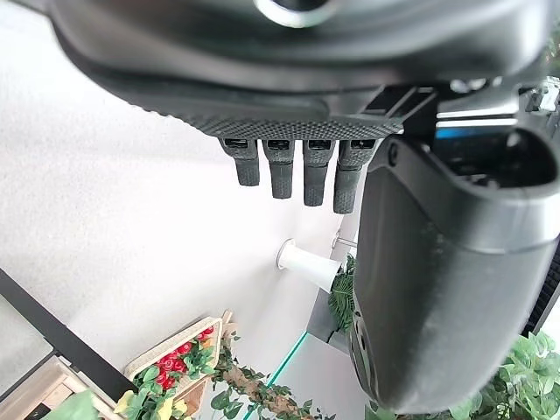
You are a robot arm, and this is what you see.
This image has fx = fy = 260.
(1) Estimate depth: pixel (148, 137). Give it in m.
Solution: 0.744
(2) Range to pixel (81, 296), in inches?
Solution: 28.3
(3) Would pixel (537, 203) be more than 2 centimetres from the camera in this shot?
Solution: yes
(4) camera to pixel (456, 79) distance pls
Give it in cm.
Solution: 4.8
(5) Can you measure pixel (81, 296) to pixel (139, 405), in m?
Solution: 0.540
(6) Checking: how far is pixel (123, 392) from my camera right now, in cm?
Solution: 35.8
